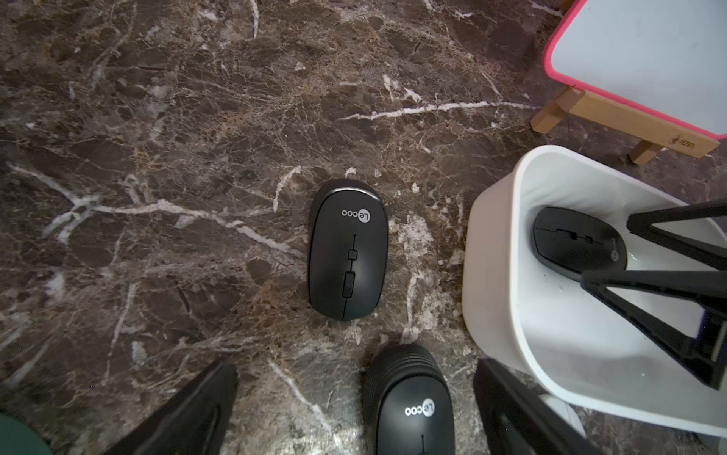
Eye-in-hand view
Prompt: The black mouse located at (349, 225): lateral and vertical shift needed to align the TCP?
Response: 0.4 cm to the left, 1.0 cm up

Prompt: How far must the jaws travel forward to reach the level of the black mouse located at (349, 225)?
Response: 9.4 cm

